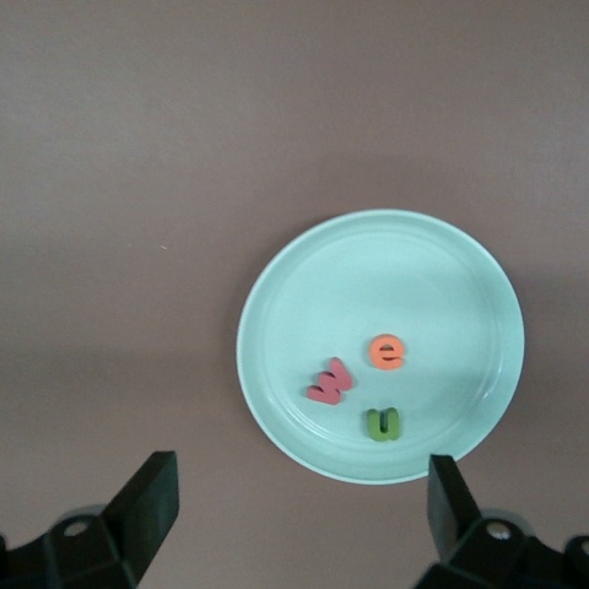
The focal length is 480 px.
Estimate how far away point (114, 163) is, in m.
0.318
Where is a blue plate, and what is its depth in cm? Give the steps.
Location: (368, 275)
Endpoints: (251, 408), (509, 283)
Span in the image = √((509 - 251)² + (408 - 283)²) = 287 px
Real span ≈ 19.6 cm
Depth = focal length × real span / span in the image = 480 × 19.6 / 287 = 32.8 cm
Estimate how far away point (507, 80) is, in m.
0.317
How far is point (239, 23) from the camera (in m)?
0.303
